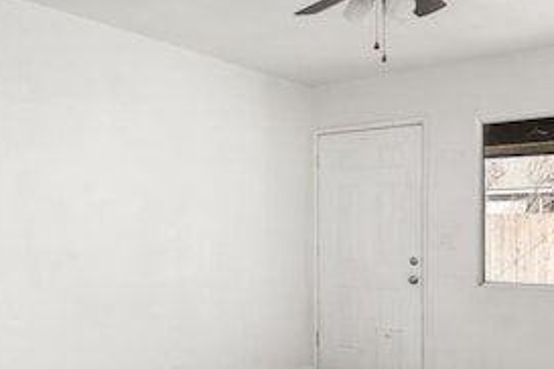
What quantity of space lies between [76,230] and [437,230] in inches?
111

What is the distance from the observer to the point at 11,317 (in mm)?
3522

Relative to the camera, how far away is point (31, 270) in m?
3.65

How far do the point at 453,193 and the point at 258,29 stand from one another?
201 centimetres

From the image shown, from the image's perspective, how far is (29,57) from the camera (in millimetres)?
3720

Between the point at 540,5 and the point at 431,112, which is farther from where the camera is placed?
the point at 431,112

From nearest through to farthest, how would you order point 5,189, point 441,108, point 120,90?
point 5,189
point 120,90
point 441,108

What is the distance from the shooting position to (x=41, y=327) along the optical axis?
3.67 meters

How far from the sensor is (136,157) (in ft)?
14.3

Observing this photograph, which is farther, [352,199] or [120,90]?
[352,199]

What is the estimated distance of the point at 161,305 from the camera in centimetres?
446

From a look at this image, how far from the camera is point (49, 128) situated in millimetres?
3805

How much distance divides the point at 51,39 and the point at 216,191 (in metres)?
1.71

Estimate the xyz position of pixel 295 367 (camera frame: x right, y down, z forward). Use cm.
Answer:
(15, 162, 570)

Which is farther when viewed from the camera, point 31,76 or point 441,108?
point 441,108

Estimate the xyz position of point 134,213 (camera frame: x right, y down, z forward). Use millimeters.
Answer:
(-950, 200, 4318)

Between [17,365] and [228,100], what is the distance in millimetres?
2575

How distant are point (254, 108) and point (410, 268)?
1.82 meters

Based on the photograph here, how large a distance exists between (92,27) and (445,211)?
9.68 ft

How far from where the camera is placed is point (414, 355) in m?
5.31

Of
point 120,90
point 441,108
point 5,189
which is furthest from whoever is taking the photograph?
point 441,108

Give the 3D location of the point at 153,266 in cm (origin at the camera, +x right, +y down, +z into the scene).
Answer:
(-85, 57, 443)

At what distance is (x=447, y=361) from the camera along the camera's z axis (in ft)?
16.9
